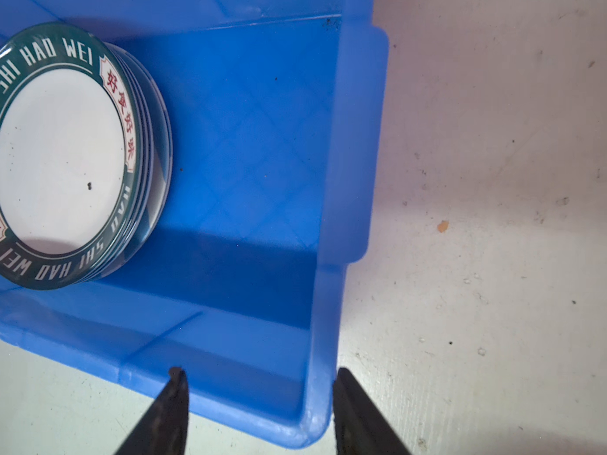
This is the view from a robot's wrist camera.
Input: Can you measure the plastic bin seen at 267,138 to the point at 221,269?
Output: Roughly 10.3 cm.
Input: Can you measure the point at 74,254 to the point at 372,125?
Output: Roughly 24.1 cm.
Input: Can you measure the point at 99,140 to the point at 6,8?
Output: Roughly 13.3 cm.
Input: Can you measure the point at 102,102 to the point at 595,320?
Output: Roughly 35.6 cm.
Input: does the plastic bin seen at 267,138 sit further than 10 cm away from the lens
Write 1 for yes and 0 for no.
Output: 1
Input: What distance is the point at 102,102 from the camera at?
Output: Roughly 21.2 cm.
